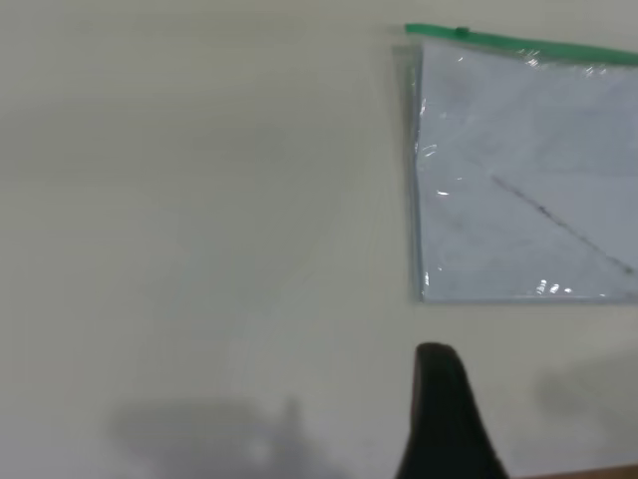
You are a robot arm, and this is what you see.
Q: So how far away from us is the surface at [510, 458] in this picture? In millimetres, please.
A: About 470 mm.
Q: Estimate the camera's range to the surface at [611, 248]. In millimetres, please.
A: About 525 mm.
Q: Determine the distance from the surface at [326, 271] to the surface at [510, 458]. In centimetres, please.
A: About 20.0 cm.
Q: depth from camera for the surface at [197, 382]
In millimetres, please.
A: About 446 mm.
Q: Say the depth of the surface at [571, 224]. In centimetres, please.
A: About 52.5 cm.
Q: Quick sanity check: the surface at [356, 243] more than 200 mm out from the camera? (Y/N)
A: Y.
